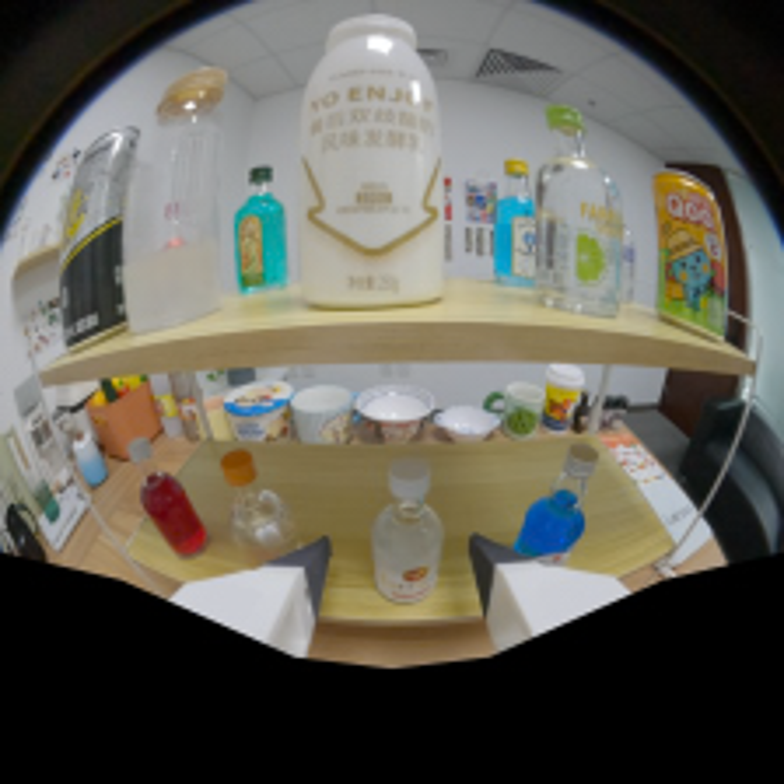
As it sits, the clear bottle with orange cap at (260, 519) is 9.8 cm tall.
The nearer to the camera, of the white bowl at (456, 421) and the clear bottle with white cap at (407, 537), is the clear bottle with white cap.
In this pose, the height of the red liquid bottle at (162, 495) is 9.6 cm.
